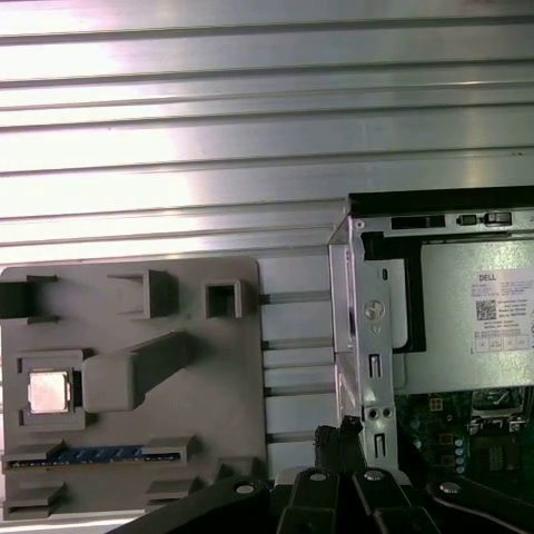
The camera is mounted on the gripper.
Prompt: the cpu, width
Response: 3.3 cm.

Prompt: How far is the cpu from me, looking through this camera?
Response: 35.7 cm.

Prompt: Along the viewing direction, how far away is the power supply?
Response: 22.6 cm.

